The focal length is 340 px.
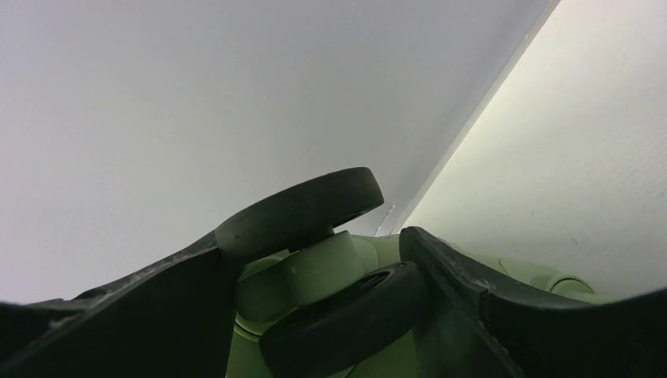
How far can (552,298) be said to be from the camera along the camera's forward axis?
0.227ft

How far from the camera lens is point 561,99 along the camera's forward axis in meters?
0.275

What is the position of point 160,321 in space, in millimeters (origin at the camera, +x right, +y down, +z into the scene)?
(-35, 28, 71)

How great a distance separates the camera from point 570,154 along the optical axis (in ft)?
0.847

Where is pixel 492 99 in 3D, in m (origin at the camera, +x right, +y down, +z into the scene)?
(0.172, -0.094, 0.361)

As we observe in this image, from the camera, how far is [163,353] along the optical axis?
0.072m

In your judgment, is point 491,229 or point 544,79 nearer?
point 544,79

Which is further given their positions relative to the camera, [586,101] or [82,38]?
[82,38]

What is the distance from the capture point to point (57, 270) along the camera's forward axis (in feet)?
2.128

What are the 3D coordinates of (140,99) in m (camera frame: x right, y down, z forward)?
(-0.224, -0.104, 0.398)

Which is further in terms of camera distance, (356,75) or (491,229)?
(356,75)

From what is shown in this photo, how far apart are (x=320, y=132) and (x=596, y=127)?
29.2cm

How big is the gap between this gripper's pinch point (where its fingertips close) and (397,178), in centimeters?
38.5

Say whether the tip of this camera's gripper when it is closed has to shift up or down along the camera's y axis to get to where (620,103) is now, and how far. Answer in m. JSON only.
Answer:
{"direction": "up", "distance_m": 0.075}

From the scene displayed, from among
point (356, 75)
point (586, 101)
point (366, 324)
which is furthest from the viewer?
point (356, 75)

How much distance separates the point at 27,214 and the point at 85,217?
7.6cm

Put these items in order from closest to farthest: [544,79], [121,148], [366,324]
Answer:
1. [366,324]
2. [544,79]
3. [121,148]

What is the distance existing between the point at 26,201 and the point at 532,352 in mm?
662

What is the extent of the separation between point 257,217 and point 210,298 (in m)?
0.027

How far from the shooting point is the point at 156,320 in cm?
6.9

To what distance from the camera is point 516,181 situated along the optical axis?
12.17 inches

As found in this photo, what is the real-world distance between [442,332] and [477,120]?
13.35 inches

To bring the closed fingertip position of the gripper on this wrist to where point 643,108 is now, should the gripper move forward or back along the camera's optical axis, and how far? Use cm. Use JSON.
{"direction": "forward", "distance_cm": 6.3}

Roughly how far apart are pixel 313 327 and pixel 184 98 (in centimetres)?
37.6

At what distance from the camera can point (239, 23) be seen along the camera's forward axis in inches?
13.39

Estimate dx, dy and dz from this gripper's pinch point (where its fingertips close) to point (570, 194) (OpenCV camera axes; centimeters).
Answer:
(18.2, -1.4, 10.3)

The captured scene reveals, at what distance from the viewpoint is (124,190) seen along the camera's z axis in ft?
1.667
